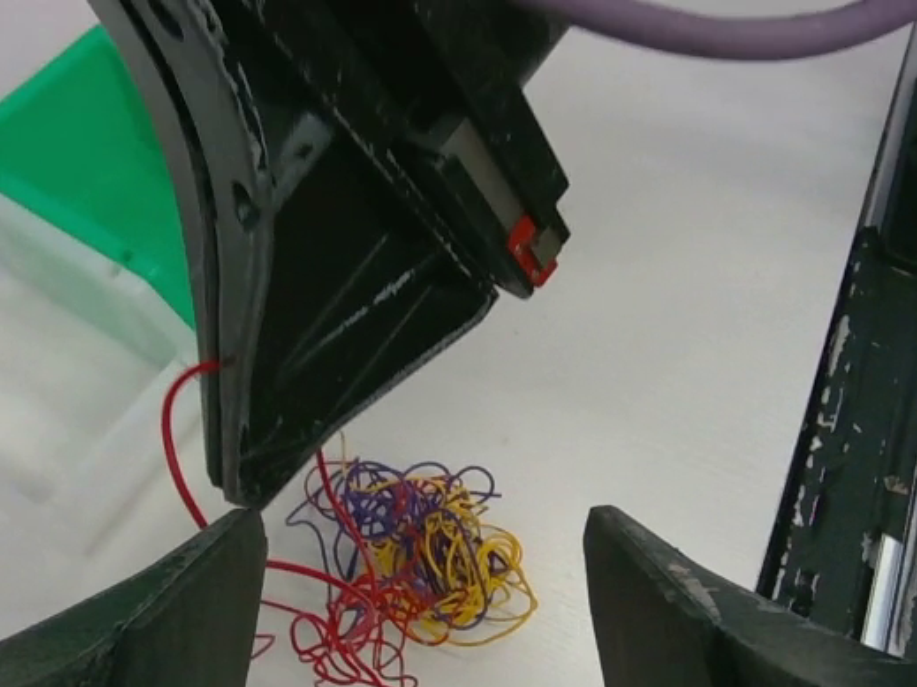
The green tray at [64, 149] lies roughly 0.395 meters from the fingertips.
